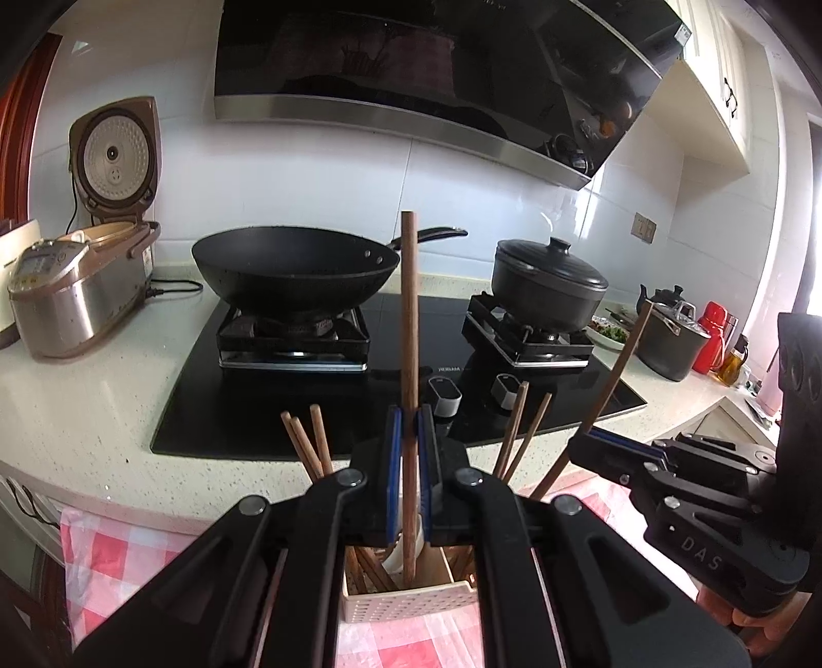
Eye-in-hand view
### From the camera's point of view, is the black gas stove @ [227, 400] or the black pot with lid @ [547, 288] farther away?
the black pot with lid

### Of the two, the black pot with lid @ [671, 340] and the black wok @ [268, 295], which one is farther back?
the black pot with lid

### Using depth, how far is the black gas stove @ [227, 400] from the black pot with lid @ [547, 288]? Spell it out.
fifty centimetres

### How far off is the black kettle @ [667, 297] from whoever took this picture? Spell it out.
eighty-one centimetres

